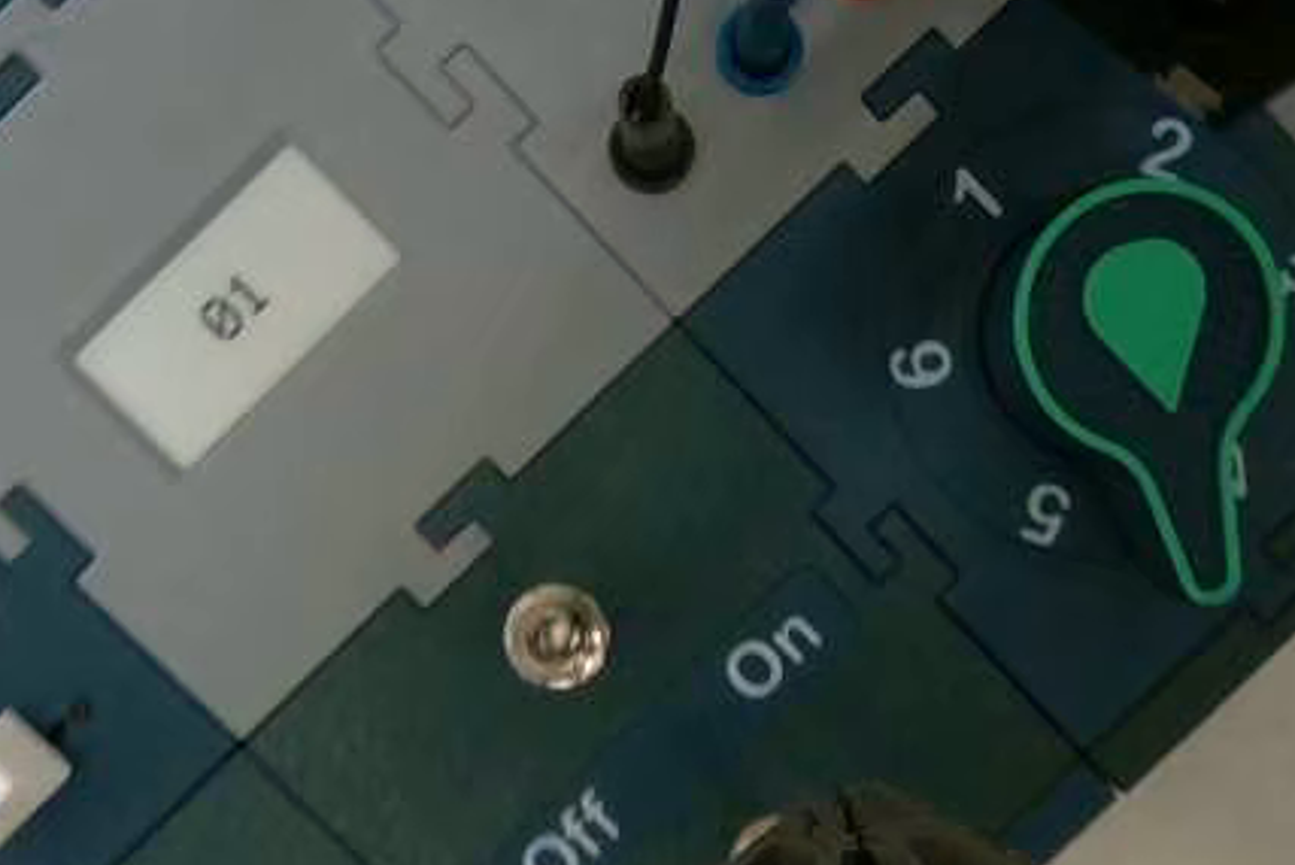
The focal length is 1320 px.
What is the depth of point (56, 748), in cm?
21.5
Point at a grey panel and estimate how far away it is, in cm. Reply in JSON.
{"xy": [25, 244], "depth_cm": 20.5}
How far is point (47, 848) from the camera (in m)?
0.216
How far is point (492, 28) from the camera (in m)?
0.205
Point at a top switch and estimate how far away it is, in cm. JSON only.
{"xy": [556, 641], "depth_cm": 21.7}
